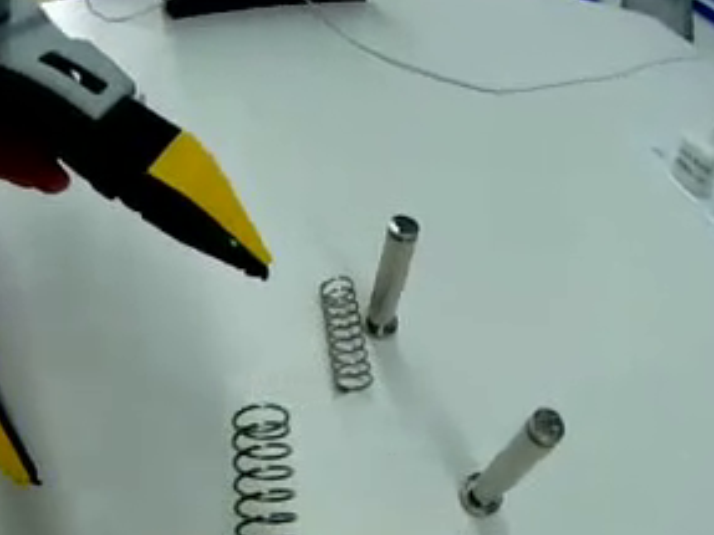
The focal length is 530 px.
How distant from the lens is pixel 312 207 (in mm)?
278

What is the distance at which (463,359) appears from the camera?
0.731ft

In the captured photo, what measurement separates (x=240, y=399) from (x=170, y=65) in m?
0.315

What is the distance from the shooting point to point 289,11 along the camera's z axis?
512mm

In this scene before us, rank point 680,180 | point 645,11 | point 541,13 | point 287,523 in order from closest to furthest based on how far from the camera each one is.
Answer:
point 287,523, point 680,180, point 541,13, point 645,11

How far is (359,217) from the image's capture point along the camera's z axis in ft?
0.912

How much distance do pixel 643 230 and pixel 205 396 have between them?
0.293 meters

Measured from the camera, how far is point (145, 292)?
0.730ft

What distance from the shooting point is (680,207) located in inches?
13.81

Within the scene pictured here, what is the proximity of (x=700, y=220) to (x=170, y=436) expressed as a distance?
392 millimetres

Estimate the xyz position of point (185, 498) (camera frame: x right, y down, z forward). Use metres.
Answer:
(-0.058, 0.080, 0.161)

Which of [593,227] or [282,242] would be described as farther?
[593,227]

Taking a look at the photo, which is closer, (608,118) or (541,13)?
(608,118)

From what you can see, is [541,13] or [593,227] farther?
[541,13]

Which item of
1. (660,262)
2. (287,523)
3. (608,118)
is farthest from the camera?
(608,118)

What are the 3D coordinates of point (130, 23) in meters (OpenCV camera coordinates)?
(-0.224, -0.261, 0.468)

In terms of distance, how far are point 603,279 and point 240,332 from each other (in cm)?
20.0

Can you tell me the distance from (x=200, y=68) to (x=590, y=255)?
32.0cm

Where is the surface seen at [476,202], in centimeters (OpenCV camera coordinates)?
(7.1, -3.8, 30.3)

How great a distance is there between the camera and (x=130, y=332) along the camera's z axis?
20.6cm

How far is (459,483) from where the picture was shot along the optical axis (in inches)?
7.15

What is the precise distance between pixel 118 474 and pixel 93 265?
0.362 ft

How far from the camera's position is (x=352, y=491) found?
0.174m
